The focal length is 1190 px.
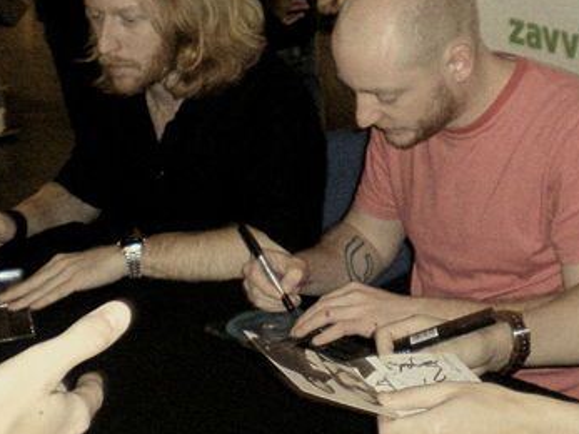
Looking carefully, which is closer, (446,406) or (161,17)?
(446,406)

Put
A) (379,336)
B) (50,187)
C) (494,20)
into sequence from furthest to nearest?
(494,20) → (50,187) → (379,336)

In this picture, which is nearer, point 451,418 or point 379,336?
point 451,418

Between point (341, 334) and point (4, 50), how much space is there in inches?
262

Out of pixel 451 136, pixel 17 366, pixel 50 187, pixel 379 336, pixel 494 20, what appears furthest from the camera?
pixel 494 20

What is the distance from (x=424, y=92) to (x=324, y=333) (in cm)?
51

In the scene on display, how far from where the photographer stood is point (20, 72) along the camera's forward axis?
25.2 ft

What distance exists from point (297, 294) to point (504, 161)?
1.55 ft

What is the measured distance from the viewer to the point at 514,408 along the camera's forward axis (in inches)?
58.2

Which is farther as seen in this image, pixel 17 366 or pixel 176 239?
pixel 176 239

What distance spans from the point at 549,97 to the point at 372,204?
1.57ft

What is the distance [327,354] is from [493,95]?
680 mm

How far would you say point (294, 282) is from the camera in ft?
7.19

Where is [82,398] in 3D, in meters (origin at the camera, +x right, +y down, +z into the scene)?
(-0.27, 0.23, 1.58)

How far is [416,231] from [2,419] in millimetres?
1200

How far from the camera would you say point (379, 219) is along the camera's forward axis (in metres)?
2.54

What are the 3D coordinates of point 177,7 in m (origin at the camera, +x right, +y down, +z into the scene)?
(-0.24, -0.46, 2.66)

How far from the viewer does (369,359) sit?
72.0 inches

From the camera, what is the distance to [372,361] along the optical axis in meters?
1.82

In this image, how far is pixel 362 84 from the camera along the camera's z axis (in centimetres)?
224

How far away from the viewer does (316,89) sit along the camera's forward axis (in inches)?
174

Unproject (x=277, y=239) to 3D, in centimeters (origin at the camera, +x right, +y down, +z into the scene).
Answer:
(-2, 5, 253)

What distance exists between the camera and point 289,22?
13.1 ft
